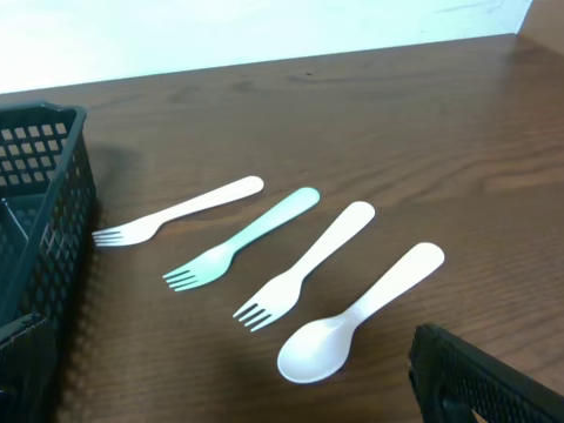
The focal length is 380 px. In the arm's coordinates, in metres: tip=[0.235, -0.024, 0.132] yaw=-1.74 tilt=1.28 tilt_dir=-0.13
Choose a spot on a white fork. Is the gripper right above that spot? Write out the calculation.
White fork: pixel (273, 301)
Spot straight below the gripper: below the picture
Error right in the picture ≈ 0.015 m
Error up in the picture ≈ 0.111 m
Picture right, in the arm's axes = (cos(yaw), sin(yaw)) = (cos(-1.74), sin(-1.74)) = (-0.168, -0.986)
Picture up, in the arm's axes = (-sin(yaw), cos(yaw)) = (0.986, -0.168)
Move = error right × picture right + error up × picture up = 0.015 × (-0.168, -0.986) + 0.111 × (0.986, -0.168) = (0.107, -0.033) m
Target = tip + move = (0.235, -0.024) + (0.107, -0.033) = (0.342, -0.057) m
Length of the move = √(0.107² + (-0.033)²) = 0.112 m
Lined up (within 0.02 m)? 0.112 ≥ 0.02, so no
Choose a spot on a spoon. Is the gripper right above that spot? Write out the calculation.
Spoon: pixel (315, 351)
Spot straight below the gripper: below the picture
Error right in the picture ≈ 0.038 m
Error up in the picture ≈ 0.072 m
Picture right, in the arm's axes = (cos(yaw), sin(yaw)) = (cos(-1.74), sin(-1.74)) = (-0.168, -0.986)
Picture up, in the arm's axes = (-sin(yaw), cos(yaw)) = (0.986, -0.168)
Move = error right × picture right + error up × picture up = 0.038 × (-0.168, -0.986) + 0.072 × (0.986, -0.168) = (0.065, -0.050) m
Target = tip + move = (0.235, -0.024) + (0.065, -0.050) = (0.300, -0.074) m
Length of the move = √(0.065² + (-0.050)²) = 0.082 m
Lined up (within 0.02 m)? 0.082 ≥ 0.02, so no
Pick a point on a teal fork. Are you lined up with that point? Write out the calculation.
Teal fork: pixel (207, 266)
Spot straight below the gripper: below the picture
Error right in the picture ≈ -0.033 m
Error up in the picture ≈ 0.146 m
Picture right, in the arm's axes = (cos(yaw), sin(yaw)) = (cos(-1.74), sin(-1.74)) = (-0.168, -0.986)
Picture up, in the arm's axes = (-sin(yaw), cos(yaw)) = (0.986, -0.168)
Move = error right × picture right + error up × picture up = -0.033 × (-0.168, -0.986) + 0.146 × (0.986, -0.168) = (0.149, 0.008) m
Target = tip + move = (0.235, -0.024) + (0.149, 0.008) = (0.384, -0.016) m
Length of the move = √(0.149² + 0.008²) = 0.149 m
Lined up (within 0.02 m)? 0.149 ≥ 0.02, so no
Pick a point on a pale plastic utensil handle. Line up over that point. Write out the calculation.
Pale plastic utensil handle: pixel (299, 201)
Spot straight below the gripper: below the picture
Error right in the picture ≈ 0.046 m
Error up in the picture ≈ 0.216 m
Picture right, in the arm's axes = (cos(yaw), sin(yaw)) = (cos(-1.74), sin(-1.74)) = (-0.168, -0.986)
Picture up, in the arm's axes = (-sin(yaw), cos(yaw)) = (0.986, -0.168)
Move = error right × picture right + error up × picture up = 0.046 × (-0.168, -0.986) + 0.216 × (0.986, -0.168) = (0.205, -0.082) m
Target = tip + move = (0.235, -0.024) + (0.205, -0.082) = (0.440, -0.106) m
Length of the move = √(0.205² + (-0.082)²) = 0.221 m
Lined up to begin with (within 0.02 m)? 0.221 ≥ 0.02, so no
